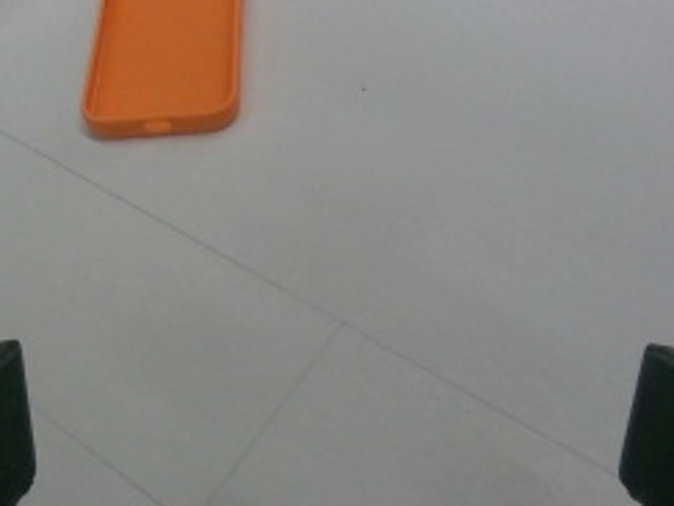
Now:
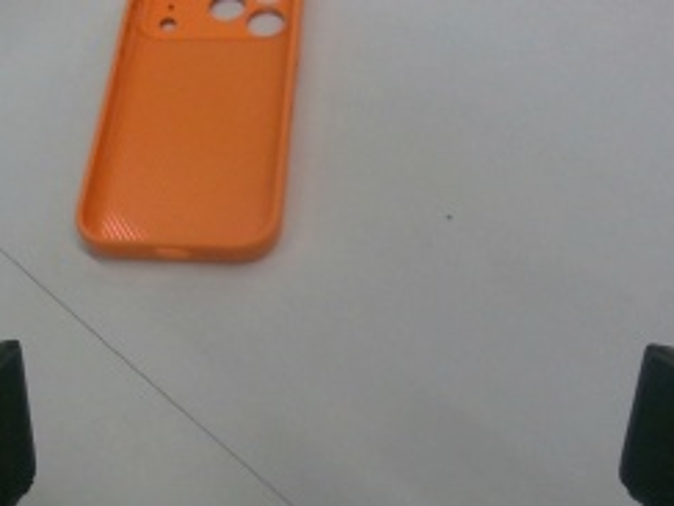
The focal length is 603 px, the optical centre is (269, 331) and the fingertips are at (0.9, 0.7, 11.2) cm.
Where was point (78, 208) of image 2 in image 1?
[83, 95]
